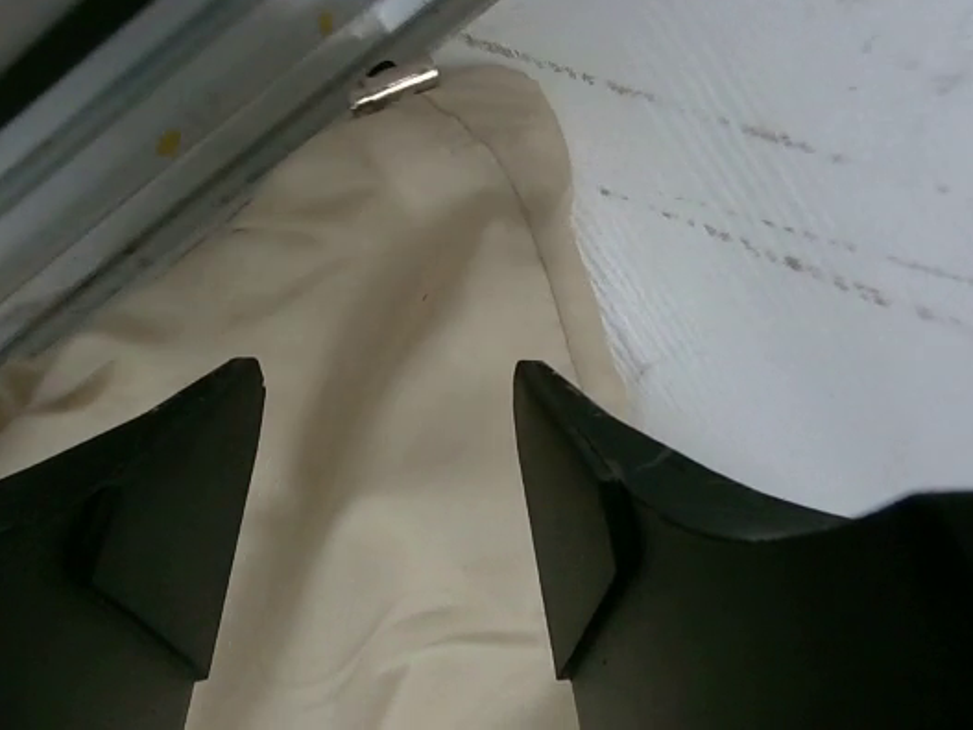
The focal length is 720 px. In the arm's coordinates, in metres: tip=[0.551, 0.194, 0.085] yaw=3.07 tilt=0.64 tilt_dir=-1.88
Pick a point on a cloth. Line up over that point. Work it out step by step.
Cloth: at (397, 263)
Spot straight below the gripper: (368, 299)
Error right in the picture ~ 0.008 m
Error up in the picture ~ 0.011 m
Picture right, in the arm's axes = (cos(yaw), sin(yaw)) = (cos(3.07), sin(3.07)) = (-0.997, 0.072)
Picture up, in the arm's axes = (-sin(yaw), cos(yaw)) = (-0.072, -0.997)
Move = error right * picture right + error up * picture up = 0.008 * (-0.997, 0.072) + 0.011 * (-0.072, -0.997) = (-0.009, -0.010) m
New position = tip + move = (0.551, 0.194) + (-0.009, -0.010) = (0.542, 0.184) m
Distance to move = sqrt((-0.009)**2 + (-0.010)**2) = 0.013 m
Lined up to begin with (within 0.02 m)? 0.013 < 0.02, so yes
